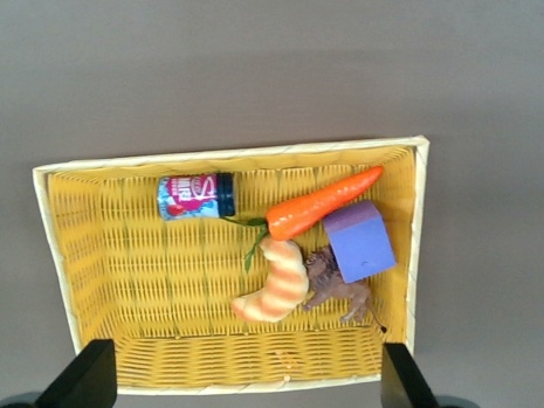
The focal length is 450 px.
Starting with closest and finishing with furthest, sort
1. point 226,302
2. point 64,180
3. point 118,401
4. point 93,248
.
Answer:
point 64,180, point 93,248, point 226,302, point 118,401

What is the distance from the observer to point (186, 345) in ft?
1.900

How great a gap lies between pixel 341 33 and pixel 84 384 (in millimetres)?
426

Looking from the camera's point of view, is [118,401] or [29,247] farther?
[118,401]

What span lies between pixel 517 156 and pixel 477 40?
143 mm

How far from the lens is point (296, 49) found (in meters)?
0.470

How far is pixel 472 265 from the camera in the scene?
1.832 feet

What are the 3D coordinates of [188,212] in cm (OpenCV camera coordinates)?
(-8.7, 0.8, 47.8)

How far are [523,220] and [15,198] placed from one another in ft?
1.960

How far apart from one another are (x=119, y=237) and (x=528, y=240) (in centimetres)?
49.4

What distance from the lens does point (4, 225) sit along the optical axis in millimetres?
529

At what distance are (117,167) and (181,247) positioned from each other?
134 mm

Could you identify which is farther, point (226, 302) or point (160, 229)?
point (226, 302)

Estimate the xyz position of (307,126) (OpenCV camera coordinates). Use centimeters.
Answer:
(3.9, -8.6, 49.7)

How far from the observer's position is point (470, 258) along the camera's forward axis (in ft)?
1.822

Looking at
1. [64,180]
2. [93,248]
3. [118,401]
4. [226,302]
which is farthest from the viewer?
[118,401]

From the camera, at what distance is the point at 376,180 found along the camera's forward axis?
498 millimetres

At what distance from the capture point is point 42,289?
21.98 inches

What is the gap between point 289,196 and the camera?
522 millimetres

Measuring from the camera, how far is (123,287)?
559 mm

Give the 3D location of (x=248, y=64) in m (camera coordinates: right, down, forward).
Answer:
(-0.025, -0.147, 0.474)

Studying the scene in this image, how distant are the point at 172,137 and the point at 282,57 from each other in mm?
147
